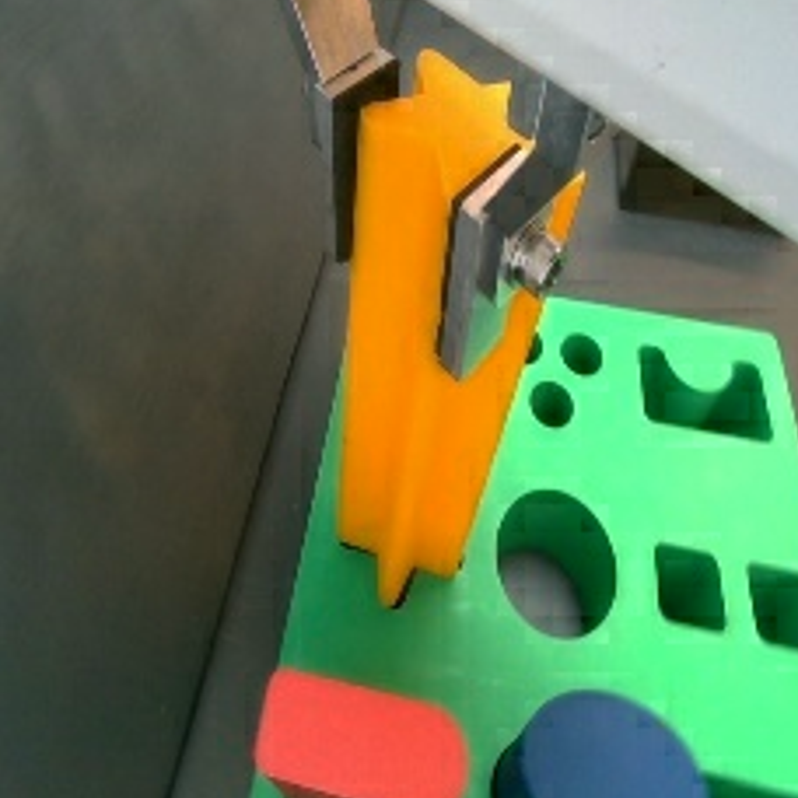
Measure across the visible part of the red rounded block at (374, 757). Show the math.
Physical size ~ 6.2 cm
Endpoints: (261, 728), (464, 781)
Size in pixels = sqrt((464 - 261)**2 + (781 - 728)**2) = 210 px
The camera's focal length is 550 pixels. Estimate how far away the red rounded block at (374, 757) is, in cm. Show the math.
Depth = focal length * physical size / size in pixels = 550 * 6.2 / 210 = 16.2 cm
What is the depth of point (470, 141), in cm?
12.4
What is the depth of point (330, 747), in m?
0.164
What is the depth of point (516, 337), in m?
0.149
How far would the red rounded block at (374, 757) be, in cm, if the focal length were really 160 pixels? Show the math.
Depth = focal length * physical size / size in pixels = 160 * 6.2 / 210 = 4.7 cm
